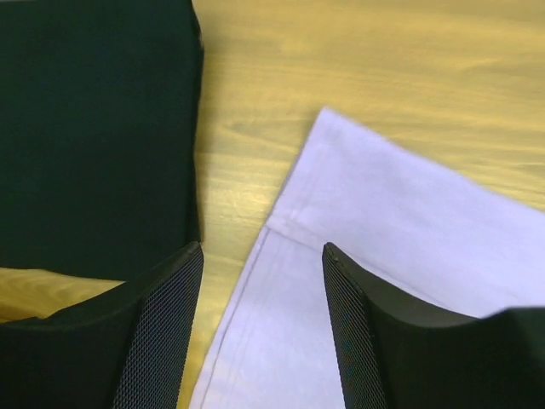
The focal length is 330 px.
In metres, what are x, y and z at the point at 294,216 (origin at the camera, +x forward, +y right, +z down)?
(0.266, 0.016, 0.006)

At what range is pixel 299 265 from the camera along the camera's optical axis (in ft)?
0.889

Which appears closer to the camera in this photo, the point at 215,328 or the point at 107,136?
the point at 107,136

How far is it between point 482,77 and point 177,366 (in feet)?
0.940

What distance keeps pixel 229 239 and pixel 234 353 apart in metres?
0.096

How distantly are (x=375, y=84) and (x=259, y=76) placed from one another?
9.4 cm

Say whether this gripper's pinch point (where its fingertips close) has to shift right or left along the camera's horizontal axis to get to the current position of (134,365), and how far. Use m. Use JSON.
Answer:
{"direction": "left", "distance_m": 0.027}

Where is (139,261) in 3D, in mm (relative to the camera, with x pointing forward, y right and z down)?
(250, -102, 40)

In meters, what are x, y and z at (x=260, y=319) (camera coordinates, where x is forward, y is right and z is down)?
(0.277, -0.012, 0.092)

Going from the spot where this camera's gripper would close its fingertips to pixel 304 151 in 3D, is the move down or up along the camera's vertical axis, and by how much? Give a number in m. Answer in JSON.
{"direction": "up", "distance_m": 0.064}

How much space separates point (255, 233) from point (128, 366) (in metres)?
0.203

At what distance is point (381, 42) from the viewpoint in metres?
0.262

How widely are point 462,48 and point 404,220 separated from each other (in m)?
0.141

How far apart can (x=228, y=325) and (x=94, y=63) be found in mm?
225

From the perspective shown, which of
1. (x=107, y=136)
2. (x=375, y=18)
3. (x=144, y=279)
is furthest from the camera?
(x=375, y=18)

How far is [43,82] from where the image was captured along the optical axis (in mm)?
242

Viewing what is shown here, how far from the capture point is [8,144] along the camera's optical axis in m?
0.250

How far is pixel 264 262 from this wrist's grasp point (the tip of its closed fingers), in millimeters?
128

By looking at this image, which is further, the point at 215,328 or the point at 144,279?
the point at 215,328

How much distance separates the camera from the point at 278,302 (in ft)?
0.901

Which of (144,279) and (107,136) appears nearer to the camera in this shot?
(144,279)

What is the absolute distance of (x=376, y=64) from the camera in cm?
26.3

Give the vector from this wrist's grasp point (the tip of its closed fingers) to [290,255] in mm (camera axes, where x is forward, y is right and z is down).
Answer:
(122, 19, 19)

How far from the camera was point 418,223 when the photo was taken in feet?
0.844

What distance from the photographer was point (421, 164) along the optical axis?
0.252 meters

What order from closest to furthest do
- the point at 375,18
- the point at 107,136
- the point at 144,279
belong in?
the point at 144,279 < the point at 107,136 < the point at 375,18

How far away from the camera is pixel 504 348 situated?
0.120 ft
